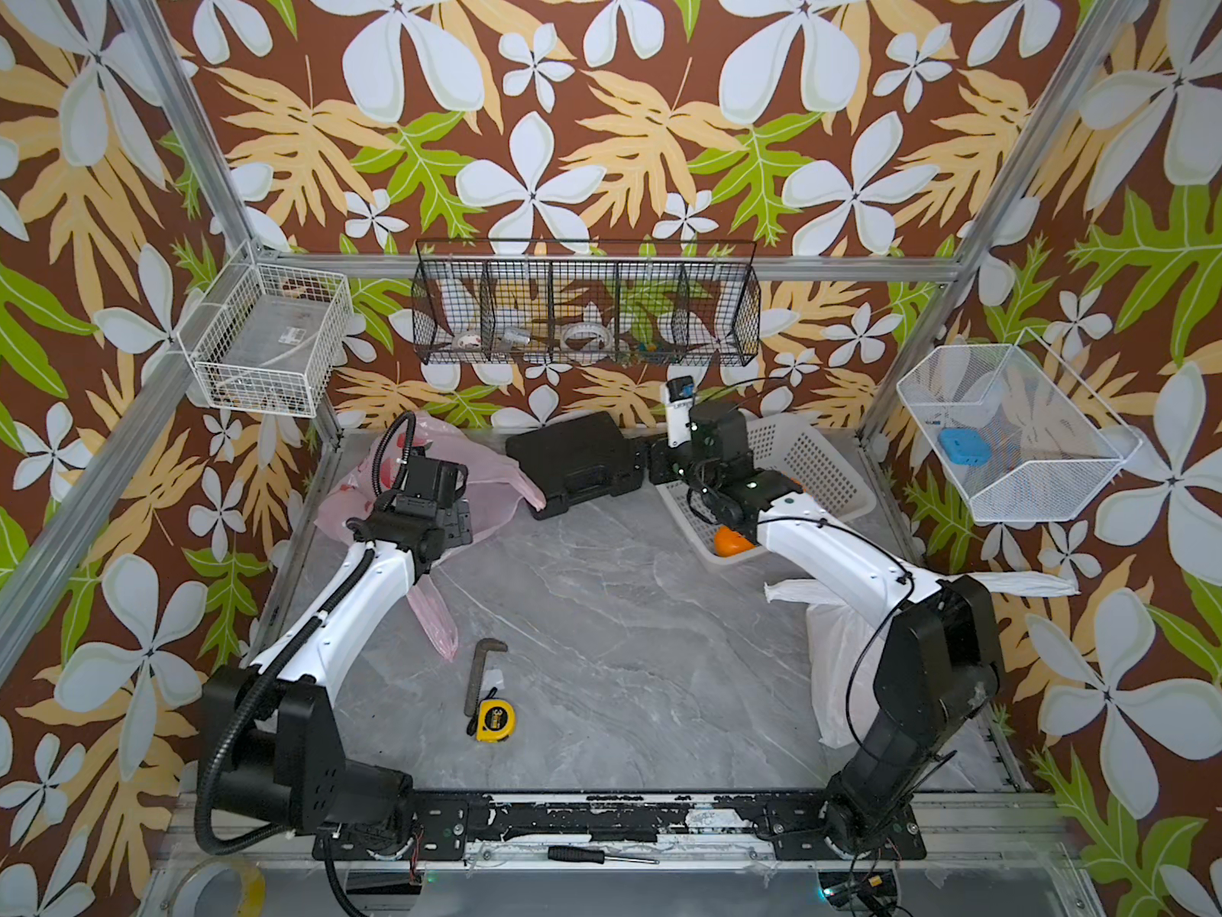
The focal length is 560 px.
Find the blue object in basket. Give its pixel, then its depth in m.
(964, 446), 0.842 m
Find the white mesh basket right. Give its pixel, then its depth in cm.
(1019, 441), 83.4 cm
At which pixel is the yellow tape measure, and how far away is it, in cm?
(496, 722), 82.3 cm
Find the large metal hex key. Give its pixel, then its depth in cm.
(483, 646), 91.4 cm
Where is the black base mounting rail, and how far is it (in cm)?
(796, 824), 75.8 cm
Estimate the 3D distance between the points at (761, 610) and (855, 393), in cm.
54.1
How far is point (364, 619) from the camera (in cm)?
51.9
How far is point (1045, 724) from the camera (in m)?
0.794
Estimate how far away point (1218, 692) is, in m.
0.570
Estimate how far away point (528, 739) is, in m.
0.834
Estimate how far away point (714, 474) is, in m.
0.686
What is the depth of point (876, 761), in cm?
59.0
